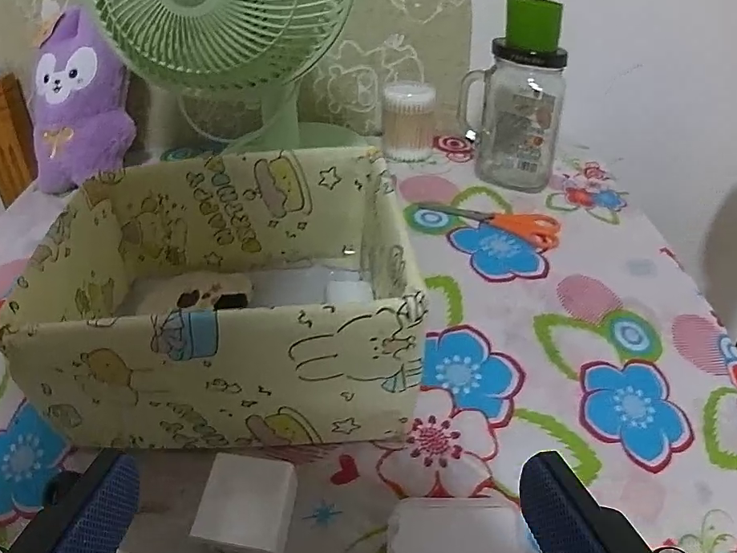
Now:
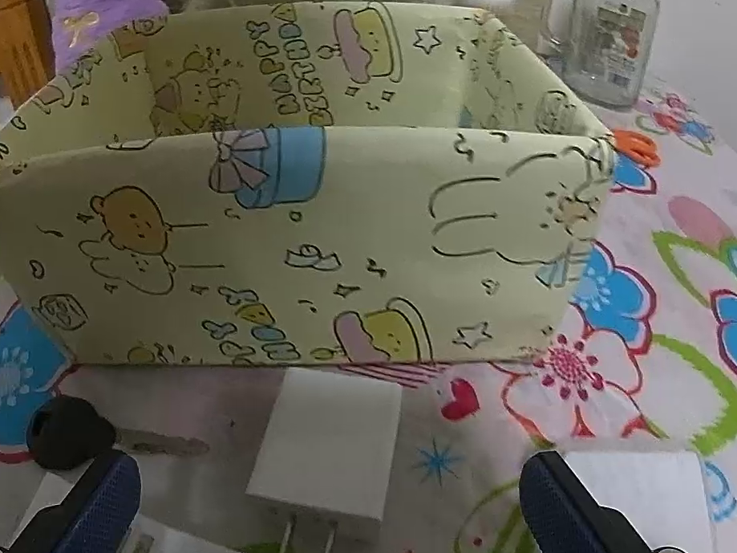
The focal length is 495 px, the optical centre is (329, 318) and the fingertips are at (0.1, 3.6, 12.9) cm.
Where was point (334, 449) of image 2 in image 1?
[244, 507]
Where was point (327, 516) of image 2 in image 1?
[242, 551]
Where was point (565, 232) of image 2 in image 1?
[394, 359]
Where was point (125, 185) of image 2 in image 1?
[101, 347]
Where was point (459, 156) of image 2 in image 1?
[302, 325]
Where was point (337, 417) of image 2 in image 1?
[247, 487]
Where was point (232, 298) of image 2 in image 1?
[177, 409]
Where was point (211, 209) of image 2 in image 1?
[154, 361]
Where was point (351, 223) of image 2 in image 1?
[242, 366]
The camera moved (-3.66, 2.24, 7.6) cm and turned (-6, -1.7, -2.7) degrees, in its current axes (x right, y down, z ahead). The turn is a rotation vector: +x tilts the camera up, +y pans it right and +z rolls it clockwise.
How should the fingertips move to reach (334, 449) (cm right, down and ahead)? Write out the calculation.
Same point in image 1: (244, 507)
Lens distortion: too large to triangulate
Depth by eye: about 14.3 cm
Right of the camera = (x - centre x) * depth / focal length = (334 - 329) * 14.3 / 495 = 0.1 cm
Down from the camera = (y - centre y) * depth / focal length = (449 - 318) * 14.3 / 495 = 3.8 cm
From the fingertips = (right, down, depth) - fingertips = (0.1, 3.8, 14.3) - (0.1, 3.6, 12.9) = (0.0, 0.2, 1.4) cm
Is that point where the fingertips would close? maybe
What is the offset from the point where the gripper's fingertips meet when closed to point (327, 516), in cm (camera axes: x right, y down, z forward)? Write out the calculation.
Same point in image 1: (242, 551)
Lens distortion: too large to triangulate
Depth by eye: about 13.4 cm
Right of the camera: about 0.0 cm
Down from the camera: about 5.7 cm
From the fingertips = (right, down, depth) - fingertips = (0.0, 5.7, 13.4) - (0.1, 3.6, 12.9) = (-0.1, 2.1, 0.5) cm
Is that point where the fingertips would close? no
